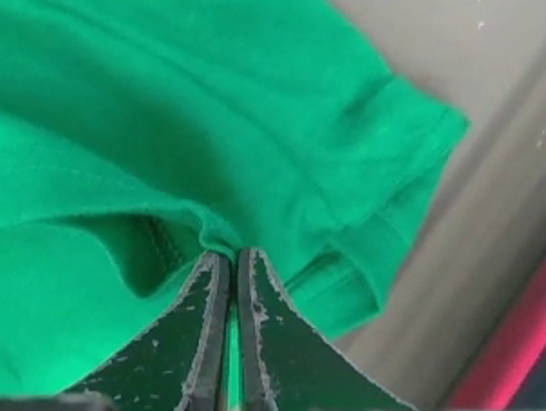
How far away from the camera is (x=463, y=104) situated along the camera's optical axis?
0.248 meters

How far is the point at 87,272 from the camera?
20.8 centimetres

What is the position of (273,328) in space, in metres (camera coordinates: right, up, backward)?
(0.000, -0.017, -0.102)

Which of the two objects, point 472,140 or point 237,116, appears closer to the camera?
point 237,116

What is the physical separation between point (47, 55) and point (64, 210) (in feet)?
0.149

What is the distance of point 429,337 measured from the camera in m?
0.264

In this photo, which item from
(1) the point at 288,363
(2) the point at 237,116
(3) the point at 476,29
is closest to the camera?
(1) the point at 288,363

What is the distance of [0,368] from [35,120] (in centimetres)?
7.2

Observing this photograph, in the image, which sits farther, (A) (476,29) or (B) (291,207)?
(A) (476,29)

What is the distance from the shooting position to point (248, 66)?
21.5 cm

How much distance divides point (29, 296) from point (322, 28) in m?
0.121

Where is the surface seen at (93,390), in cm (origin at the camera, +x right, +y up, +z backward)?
(-2.0, -2.1, -8.0)

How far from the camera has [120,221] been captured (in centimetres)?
20.2

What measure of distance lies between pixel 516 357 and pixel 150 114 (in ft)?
0.465

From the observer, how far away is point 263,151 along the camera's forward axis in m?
0.216

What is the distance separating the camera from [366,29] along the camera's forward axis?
23.1cm

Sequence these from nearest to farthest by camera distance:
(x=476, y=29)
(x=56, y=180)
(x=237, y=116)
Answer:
(x=56, y=180) → (x=237, y=116) → (x=476, y=29)

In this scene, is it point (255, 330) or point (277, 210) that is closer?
point (255, 330)

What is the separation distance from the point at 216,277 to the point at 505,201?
16.6cm

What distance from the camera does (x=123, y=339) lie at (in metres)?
0.211

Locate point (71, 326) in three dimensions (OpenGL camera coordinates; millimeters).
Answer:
(-59, -35, -208)

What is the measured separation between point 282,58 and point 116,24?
52 mm

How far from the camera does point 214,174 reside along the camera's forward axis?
212 mm
